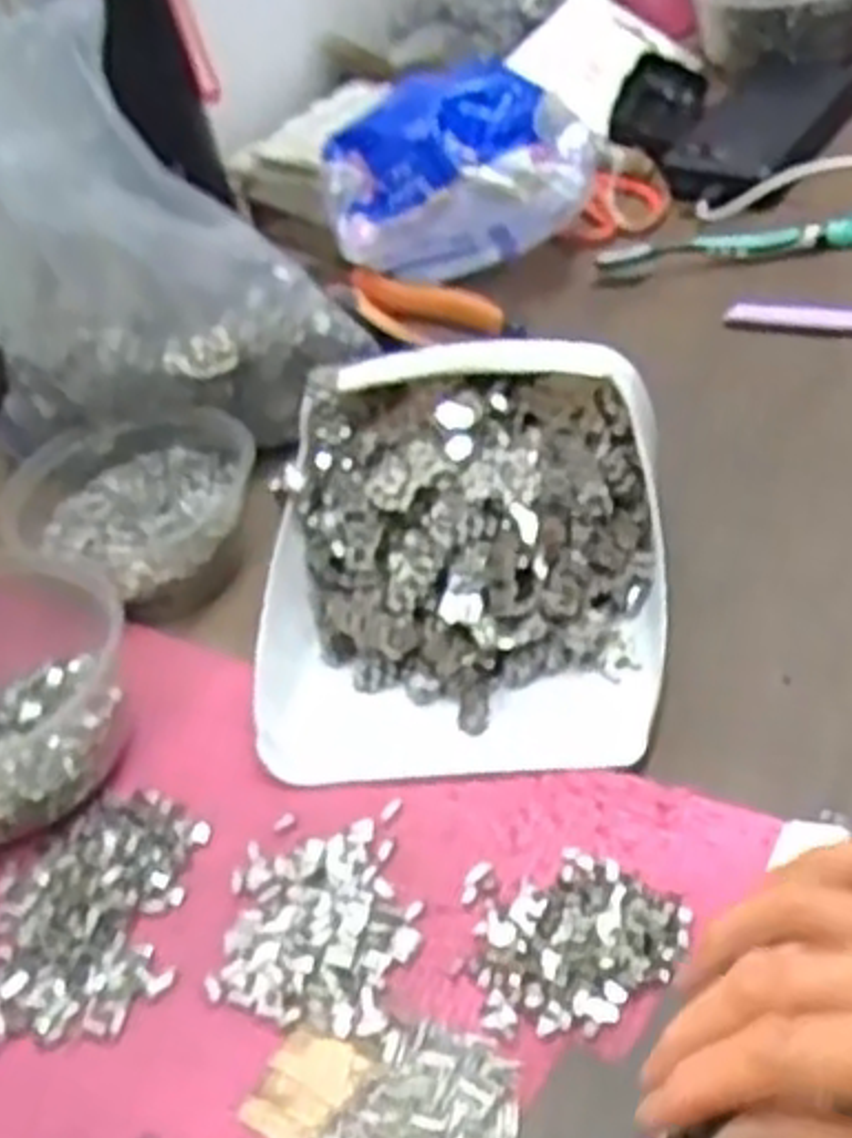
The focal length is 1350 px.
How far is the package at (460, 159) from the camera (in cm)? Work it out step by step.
Endpoints: (322, 166), (595, 166)
Real span ≈ 15.0 cm
Apparent span = 595 - 322 = 273 px
Distance = focal length × real span / apparent span = 1350 × 15.0 / 273 = 74.2 cm
